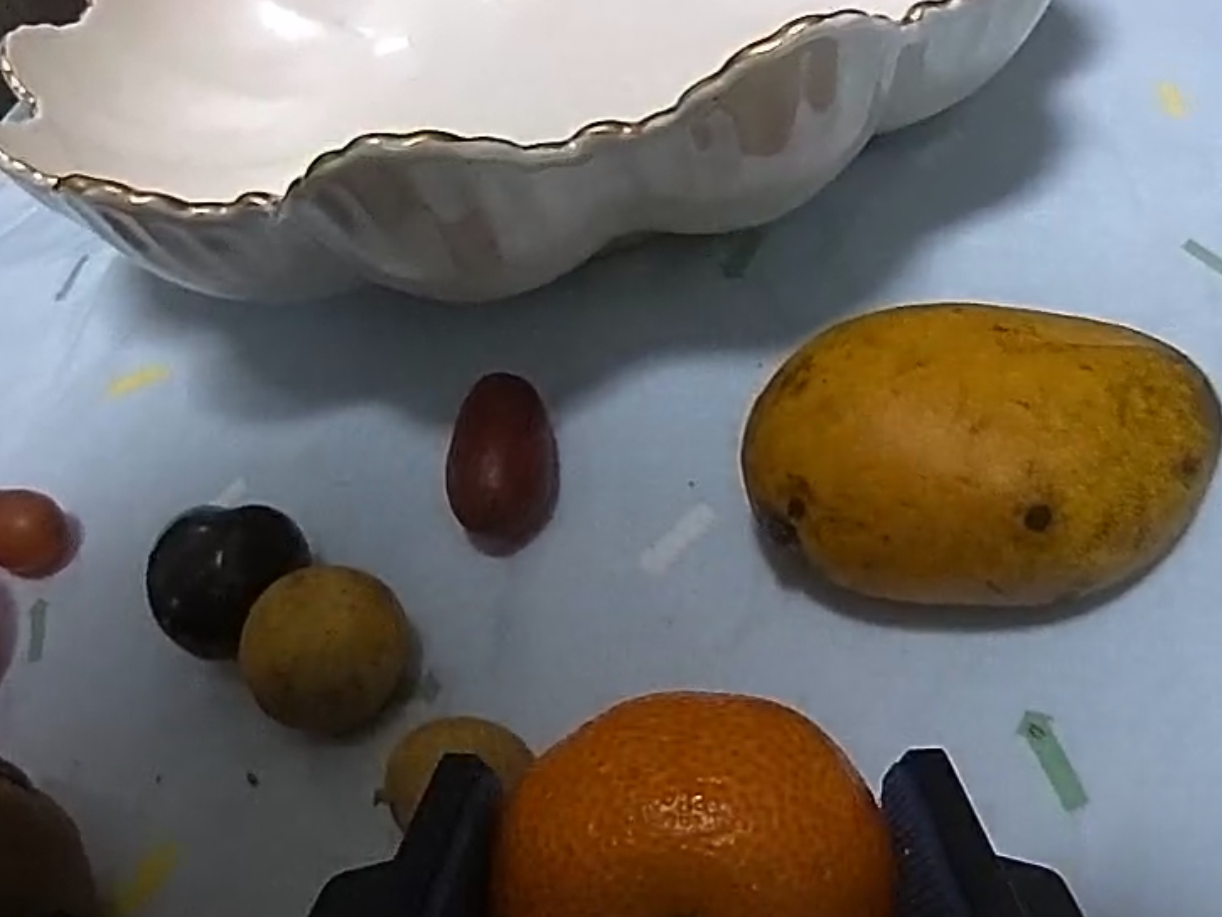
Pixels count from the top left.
**Question:** If you rescaled a life-size picture of the reddish oval fruit at 501,444 to the real size of the yellow-green fruit at 931,450, would it get bigger?
**Answer:** yes

**Question:** If the photo were rotated 180 degrees, would the yellow-green fruit at 931,450 be to the right or left of the reddish oval fruit at 501,444?
**Answer:** left

**Question:** Turn the photo upside down with a half-turn. Is the reddish oval fruit at 501,444 then to the right or left of the yellow-green fruit at 931,450?
**Answer:** right

